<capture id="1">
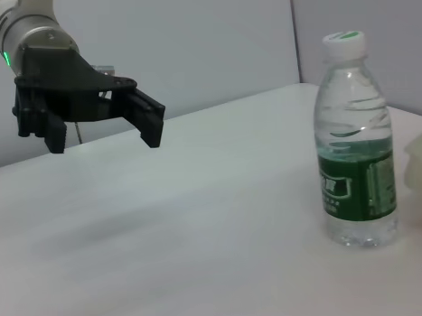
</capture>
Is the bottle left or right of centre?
right
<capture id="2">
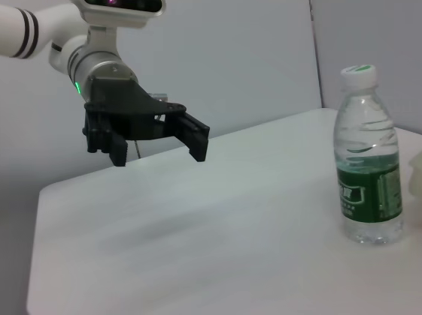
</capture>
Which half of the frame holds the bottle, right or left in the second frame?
right
